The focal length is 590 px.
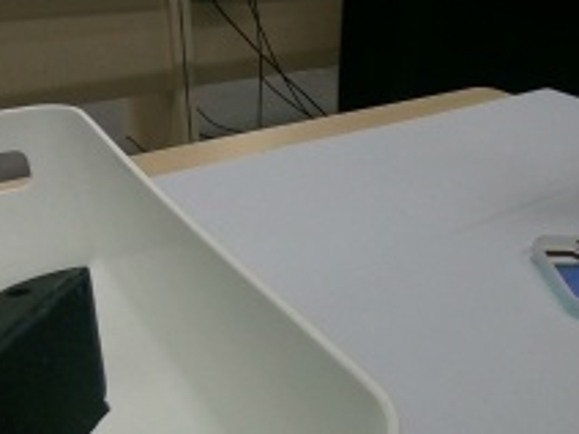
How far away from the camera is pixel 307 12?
196.5cm

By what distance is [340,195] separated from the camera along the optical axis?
0.459 m

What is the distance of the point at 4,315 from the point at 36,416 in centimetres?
1.3

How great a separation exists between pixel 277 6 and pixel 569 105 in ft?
4.523

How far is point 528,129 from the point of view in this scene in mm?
603

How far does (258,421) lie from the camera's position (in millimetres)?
216

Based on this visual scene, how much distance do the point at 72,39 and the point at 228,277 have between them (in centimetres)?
161.4

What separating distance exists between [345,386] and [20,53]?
165.4cm

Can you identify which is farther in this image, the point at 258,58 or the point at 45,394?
the point at 258,58

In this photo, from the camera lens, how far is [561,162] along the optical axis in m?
0.526

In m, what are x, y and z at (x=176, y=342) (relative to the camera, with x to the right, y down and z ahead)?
(-0.052, 0.058, 0.277)

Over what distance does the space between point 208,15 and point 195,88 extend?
0.722 feet

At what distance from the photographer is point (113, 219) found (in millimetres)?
310

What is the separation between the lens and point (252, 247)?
1.279 ft

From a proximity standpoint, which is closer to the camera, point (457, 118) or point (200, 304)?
point (200, 304)

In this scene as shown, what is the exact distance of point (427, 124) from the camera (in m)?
0.607

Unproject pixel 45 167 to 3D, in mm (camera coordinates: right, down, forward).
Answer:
(-131, -26, 335)

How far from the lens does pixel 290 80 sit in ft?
6.733

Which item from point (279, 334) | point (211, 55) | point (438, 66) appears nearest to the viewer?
point (279, 334)

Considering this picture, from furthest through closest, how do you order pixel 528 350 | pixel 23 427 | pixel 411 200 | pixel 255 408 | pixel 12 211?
1. pixel 411 200
2. pixel 12 211
3. pixel 528 350
4. pixel 255 408
5. pixel 23 427

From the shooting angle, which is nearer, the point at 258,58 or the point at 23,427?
the point at 23,427

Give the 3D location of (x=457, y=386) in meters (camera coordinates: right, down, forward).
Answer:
(0.082, 0.082, 0.279)

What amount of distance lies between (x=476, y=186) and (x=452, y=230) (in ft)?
0.269
